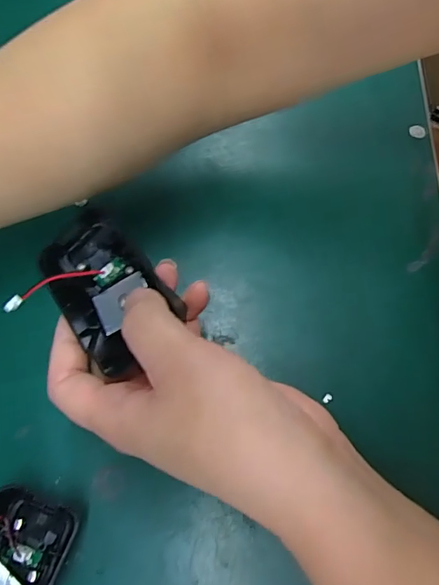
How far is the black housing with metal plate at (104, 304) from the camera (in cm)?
21.2
